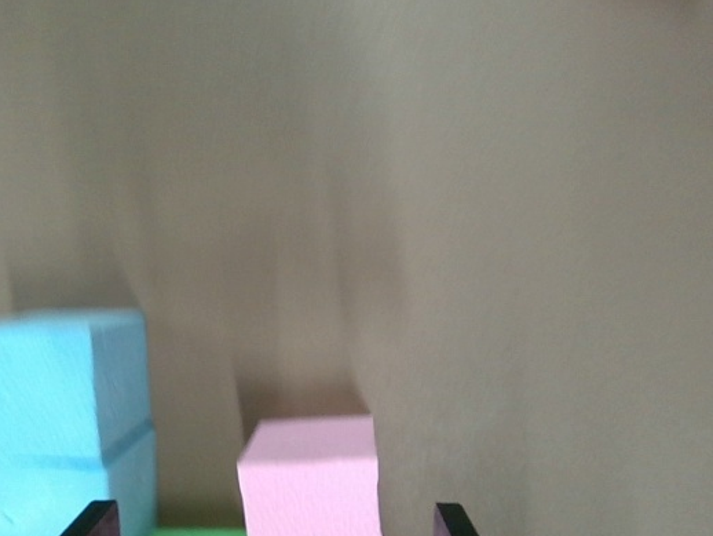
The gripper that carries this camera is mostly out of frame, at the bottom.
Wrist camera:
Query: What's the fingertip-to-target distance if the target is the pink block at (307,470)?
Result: 4.9 cm
